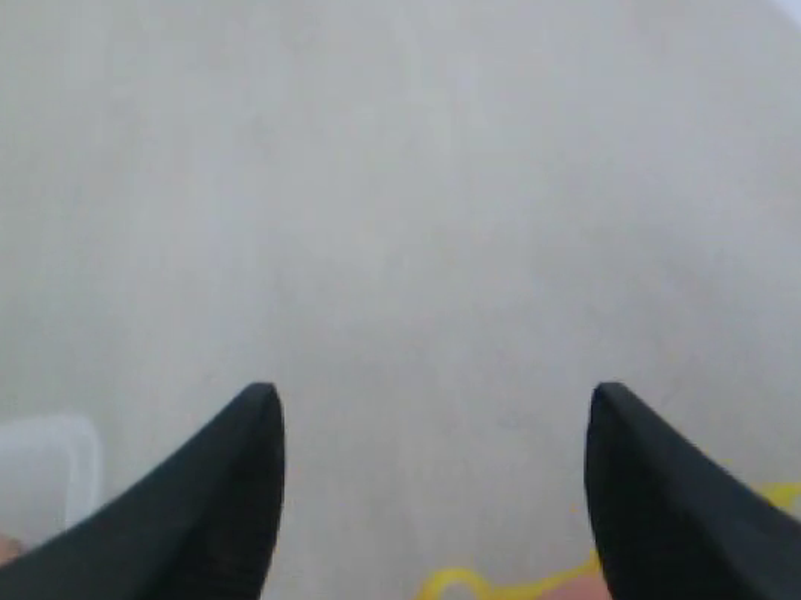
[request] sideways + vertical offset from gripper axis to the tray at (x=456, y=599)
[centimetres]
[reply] 0.5 centimeters to the right / 9.9 centimeters down
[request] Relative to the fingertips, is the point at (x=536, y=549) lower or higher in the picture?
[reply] lower
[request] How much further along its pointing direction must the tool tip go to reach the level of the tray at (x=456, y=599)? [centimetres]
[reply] about 6.1 centimeters
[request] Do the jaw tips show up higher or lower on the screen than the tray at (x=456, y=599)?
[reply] higher
